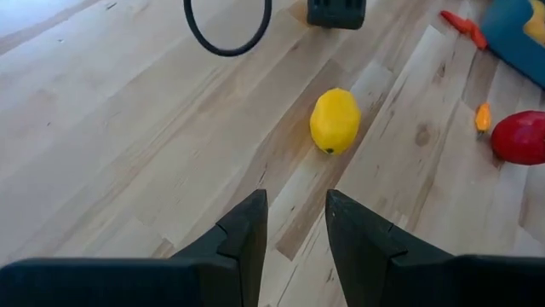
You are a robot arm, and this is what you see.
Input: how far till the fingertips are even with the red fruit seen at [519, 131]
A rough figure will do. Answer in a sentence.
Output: The remaining forward travel before the fingers are even with the red fruit seen at [519, 131] is 22 centimetres.
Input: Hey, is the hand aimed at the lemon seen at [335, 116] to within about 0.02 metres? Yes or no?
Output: no
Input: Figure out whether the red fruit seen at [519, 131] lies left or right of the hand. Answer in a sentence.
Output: Measured against the claw, the red fruit seen at [519, 131] lies right.
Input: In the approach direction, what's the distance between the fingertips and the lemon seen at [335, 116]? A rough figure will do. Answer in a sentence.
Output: The lemon seen at [335, 116] lies ahead of the gripper tips, along the gripper axis, by 16 centimetres.
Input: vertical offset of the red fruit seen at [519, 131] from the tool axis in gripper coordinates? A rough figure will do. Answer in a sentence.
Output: The gripper's vertical error to the red fruit seen at [519, 131], expressed in its own frame, is 3 centimetres down.
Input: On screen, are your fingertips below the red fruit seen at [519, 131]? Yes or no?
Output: Yes.
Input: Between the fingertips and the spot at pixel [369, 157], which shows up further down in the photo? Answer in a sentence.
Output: In the photo, the fingertips appear further down.
